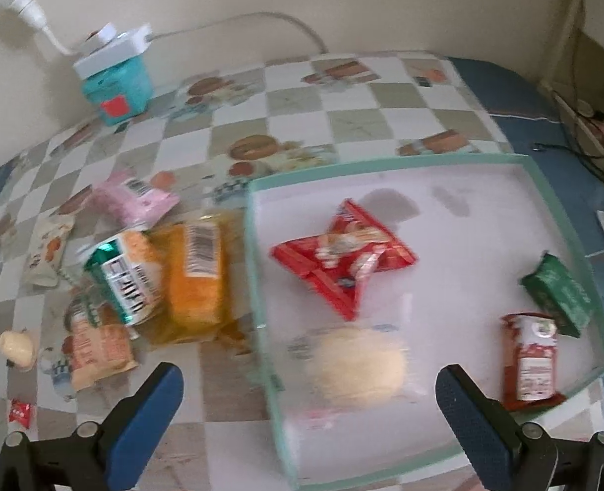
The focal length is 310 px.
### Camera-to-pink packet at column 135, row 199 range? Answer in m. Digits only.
0.242

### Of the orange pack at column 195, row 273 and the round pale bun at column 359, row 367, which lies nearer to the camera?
round pale bun

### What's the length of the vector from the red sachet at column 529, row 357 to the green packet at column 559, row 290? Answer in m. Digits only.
0.068

